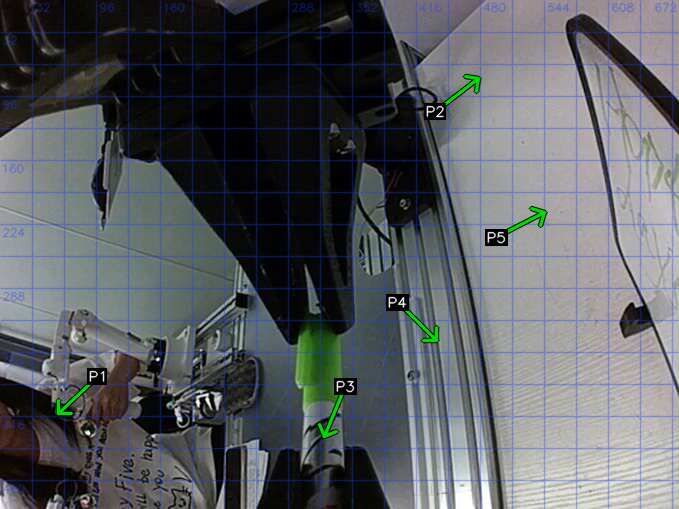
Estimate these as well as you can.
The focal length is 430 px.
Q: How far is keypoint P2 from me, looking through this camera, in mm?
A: 482
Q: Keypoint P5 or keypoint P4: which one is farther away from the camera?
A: keypoint P4
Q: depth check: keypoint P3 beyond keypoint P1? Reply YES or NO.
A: NO
